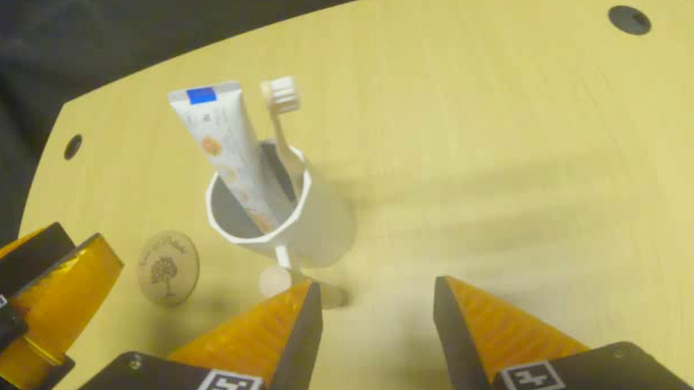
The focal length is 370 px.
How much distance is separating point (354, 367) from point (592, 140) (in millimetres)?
273

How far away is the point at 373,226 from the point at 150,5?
535mm

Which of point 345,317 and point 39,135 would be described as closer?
point 345,317

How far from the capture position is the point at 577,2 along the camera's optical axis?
1.088 feet

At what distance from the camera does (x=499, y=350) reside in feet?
0.30

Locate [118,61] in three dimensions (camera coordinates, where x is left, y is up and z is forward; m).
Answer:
(0.461, 0.286, 0.603)

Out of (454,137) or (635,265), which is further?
(454,137)

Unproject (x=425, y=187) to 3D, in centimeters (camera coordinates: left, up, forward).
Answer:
(-6.3, 0.7, 29.6)

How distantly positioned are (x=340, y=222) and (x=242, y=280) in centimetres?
11.3

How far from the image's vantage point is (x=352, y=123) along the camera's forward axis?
35.3 cm

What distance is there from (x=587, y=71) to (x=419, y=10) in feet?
0.75

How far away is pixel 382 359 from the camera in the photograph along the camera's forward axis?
0.791 ft

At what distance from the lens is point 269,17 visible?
497mm

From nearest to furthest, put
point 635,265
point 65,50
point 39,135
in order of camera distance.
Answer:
point 635,265 → point 65,50 → point 39,135

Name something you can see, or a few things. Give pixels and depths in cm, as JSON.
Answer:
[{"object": "cup", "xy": [304, 223], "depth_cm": 22.1}, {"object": "toothpaste", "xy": [231, 149], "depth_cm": 19.8}, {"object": "desktop", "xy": [549, 143], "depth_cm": 27.2}]

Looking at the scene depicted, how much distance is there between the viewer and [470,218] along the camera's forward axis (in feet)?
0.88

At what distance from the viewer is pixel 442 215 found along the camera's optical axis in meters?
0.28

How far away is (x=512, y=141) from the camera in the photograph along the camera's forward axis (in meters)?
0.29
